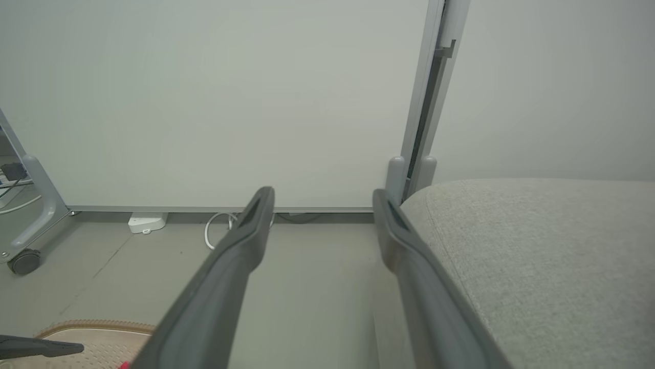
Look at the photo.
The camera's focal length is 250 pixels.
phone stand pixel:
not in view
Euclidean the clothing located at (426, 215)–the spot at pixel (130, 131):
not in this picture
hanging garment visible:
no
